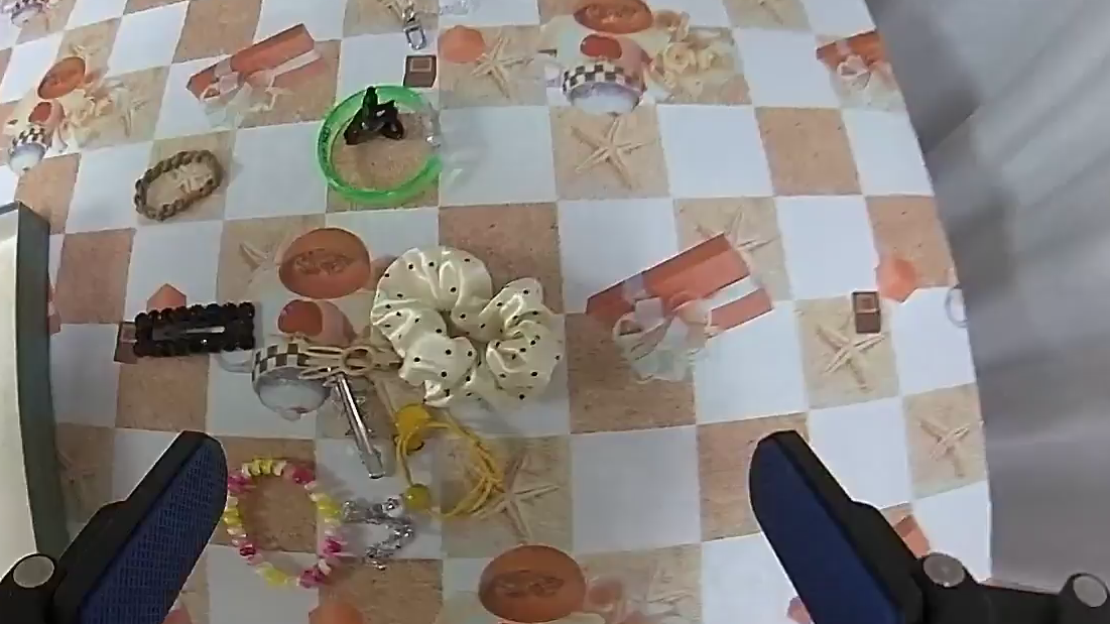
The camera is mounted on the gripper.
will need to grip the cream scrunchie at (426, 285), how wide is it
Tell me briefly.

Looks like 0.089 m.

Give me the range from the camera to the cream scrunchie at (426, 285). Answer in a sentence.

That's 0.318 m.

